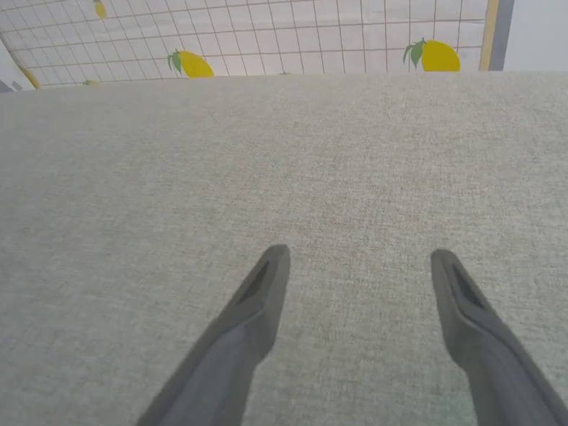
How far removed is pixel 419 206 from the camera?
0.152 metres

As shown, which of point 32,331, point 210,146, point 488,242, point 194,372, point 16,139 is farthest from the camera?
point 16,139

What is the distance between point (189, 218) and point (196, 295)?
0.048 m

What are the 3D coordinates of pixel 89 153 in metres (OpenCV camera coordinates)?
(-0.123, -0.038, 0.256)

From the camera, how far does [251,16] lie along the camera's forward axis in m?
0.808

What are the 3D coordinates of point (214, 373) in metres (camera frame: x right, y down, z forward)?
(-0.013, 0.032, 0.074)

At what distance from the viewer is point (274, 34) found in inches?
32.02

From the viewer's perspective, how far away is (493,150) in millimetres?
173

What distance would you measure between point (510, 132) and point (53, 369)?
23.4 cm

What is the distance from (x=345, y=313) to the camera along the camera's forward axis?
0.121 meters

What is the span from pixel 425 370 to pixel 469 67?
2.553ft

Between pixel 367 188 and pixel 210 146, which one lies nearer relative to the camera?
pixel 367 188

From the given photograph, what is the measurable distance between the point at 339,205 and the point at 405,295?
5.7 cm

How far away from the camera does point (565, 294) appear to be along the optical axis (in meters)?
0.105

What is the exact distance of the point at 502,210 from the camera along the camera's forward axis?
139mm

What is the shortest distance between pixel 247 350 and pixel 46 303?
11.5 centimetres

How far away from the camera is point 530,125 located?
18.6cm

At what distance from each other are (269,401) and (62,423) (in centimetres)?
6.6

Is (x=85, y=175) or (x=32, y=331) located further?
(x=85, y=175)

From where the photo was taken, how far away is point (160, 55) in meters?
0.956

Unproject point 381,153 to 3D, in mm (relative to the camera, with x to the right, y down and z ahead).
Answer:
(54, -32, 190)

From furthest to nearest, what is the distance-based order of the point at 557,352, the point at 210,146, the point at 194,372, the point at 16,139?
the point at 16,139 > the point at 210,146 > the point at 557,352 > the point at 194,372
